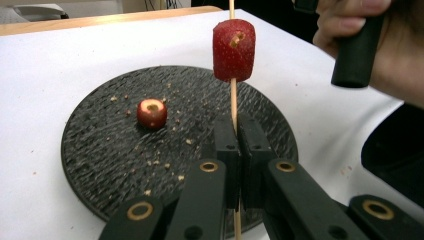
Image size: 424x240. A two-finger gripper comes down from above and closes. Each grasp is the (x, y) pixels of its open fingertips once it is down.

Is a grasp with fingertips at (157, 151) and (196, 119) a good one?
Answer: No

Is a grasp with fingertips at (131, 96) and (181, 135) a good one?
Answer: Yes

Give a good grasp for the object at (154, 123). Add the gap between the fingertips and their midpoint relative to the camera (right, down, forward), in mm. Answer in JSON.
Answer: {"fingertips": [[125, 114], [177, 118]], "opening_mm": 50, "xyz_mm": [-59, -4, 215]}

